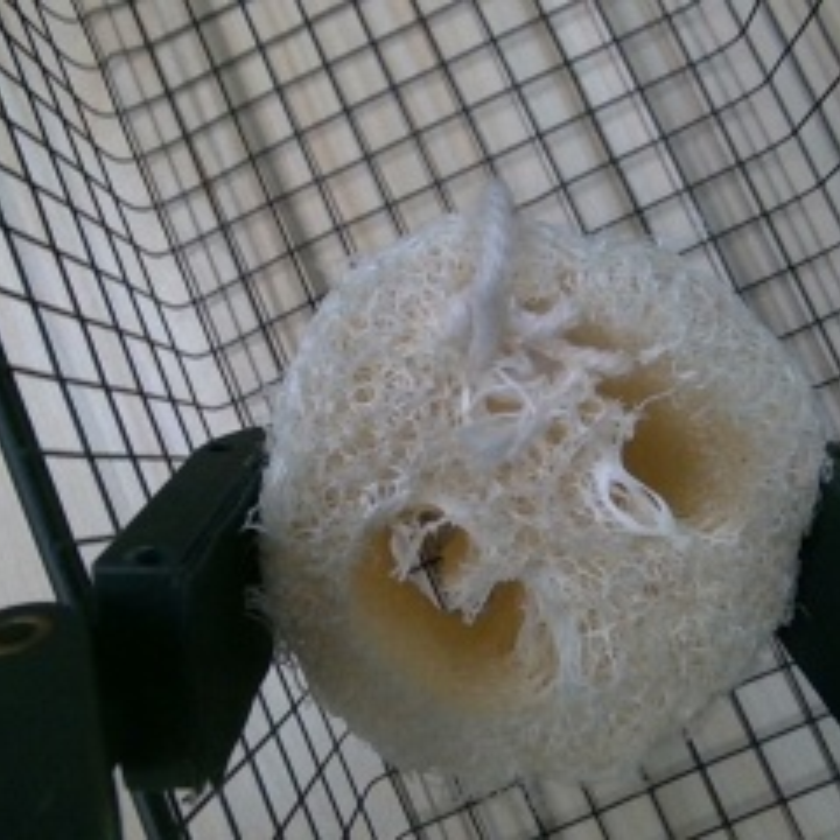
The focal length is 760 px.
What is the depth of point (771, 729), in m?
0.17
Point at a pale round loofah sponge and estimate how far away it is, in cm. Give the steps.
Pixel: (547, 435)
Edges: (435, 769), (627, 244)
Size in pixels = sqrt((627 - 435)^2 + (769 - 244)^2) = 559 px
Actual size ≈ 5.4 cm
Distance = focal length * actual size / size in pixels = 760 * 5.4 / 559 = 7.3 cm
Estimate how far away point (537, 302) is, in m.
0.07
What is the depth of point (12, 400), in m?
0.10
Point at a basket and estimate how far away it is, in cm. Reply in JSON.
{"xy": [162, 152], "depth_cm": 18.6}
